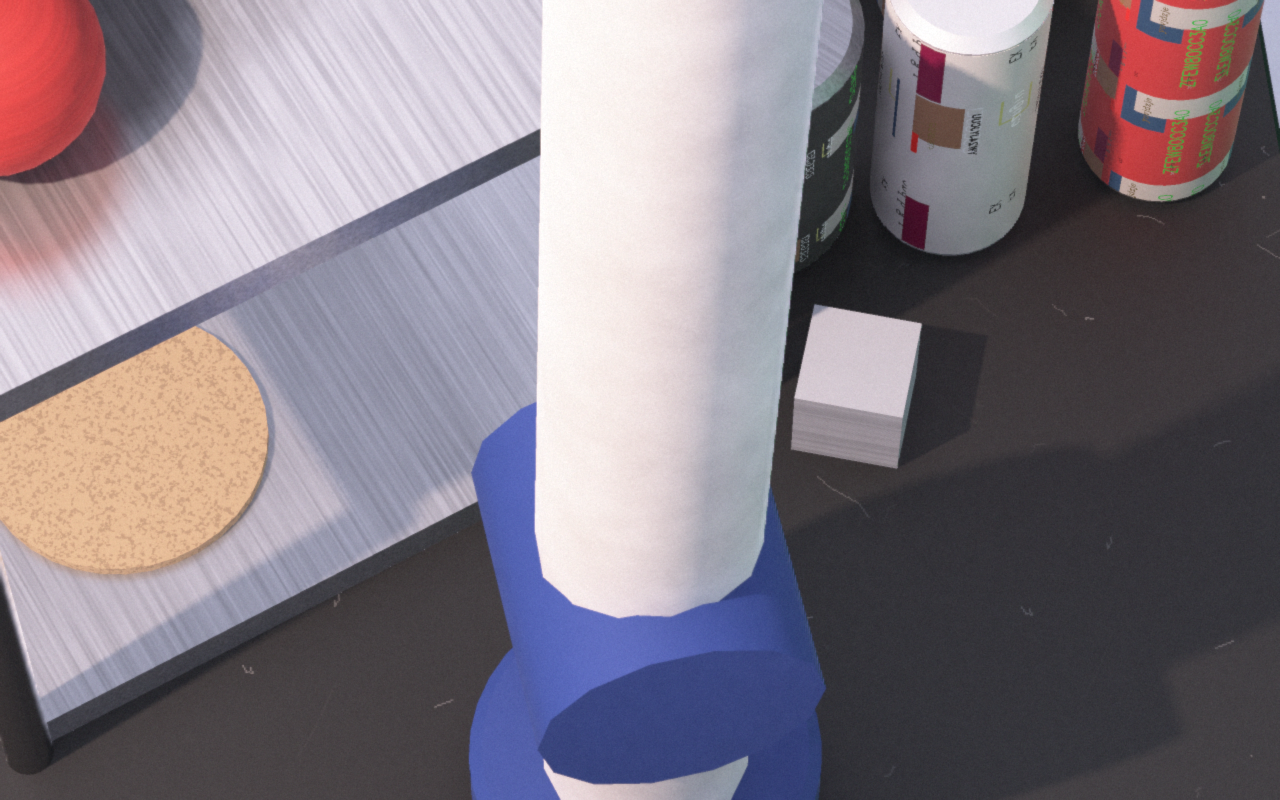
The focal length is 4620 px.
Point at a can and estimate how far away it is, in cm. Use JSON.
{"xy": [956, 119], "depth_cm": 148.7}
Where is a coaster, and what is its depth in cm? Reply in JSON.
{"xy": [137, 459], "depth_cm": 151.0}
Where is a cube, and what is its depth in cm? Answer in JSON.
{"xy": [855, 386], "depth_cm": 150.4}
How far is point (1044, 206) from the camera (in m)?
1.578
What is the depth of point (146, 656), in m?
1.481
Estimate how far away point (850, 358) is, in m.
1.509
